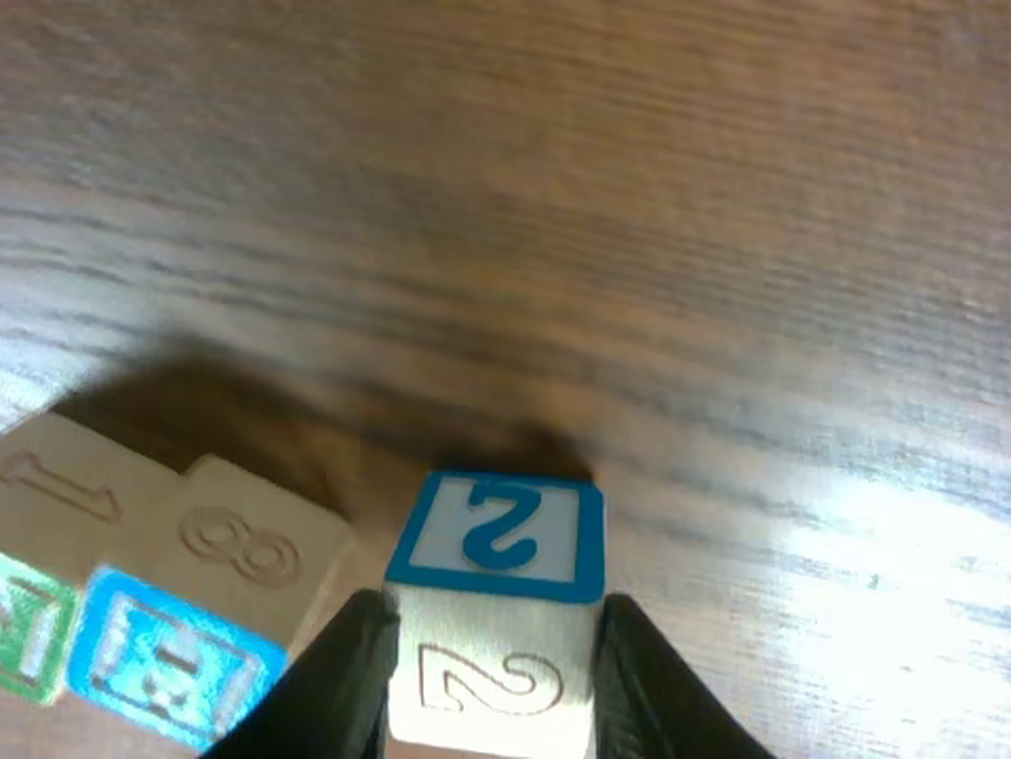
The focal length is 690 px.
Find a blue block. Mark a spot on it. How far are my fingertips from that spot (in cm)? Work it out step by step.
Where the fingertips would meet: pixel (487, 628), depth ≈ 9.5 cm
Blue block: pixel (502, 536), depth ≈ 9.6 cm
Forward = object depth − fingertip depth = 9.6 − 9.5 = 0.1 cm
Right of the fingertips ≈ 0.2 cm
Down from the fingertips ≈ -1.3 cm
Distance = √(forward² + right² + down²) = √(0.1² + 0.2² + (-1.3)²) = 1.3 cm
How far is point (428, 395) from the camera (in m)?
0.111
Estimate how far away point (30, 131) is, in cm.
10.2
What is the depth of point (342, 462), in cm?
11.9
